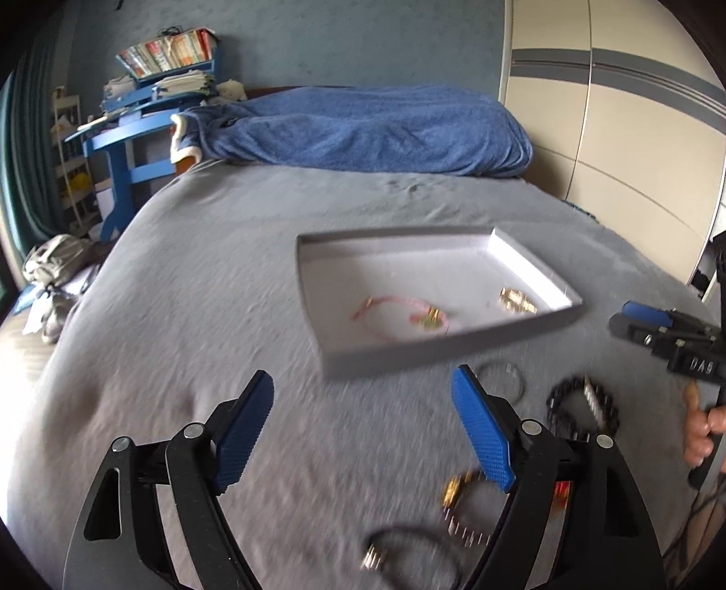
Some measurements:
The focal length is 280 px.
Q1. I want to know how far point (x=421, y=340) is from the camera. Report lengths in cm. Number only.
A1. 19.5

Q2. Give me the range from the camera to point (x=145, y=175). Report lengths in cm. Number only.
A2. 122.2

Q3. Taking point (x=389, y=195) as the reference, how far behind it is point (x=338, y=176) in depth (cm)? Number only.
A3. 16.1

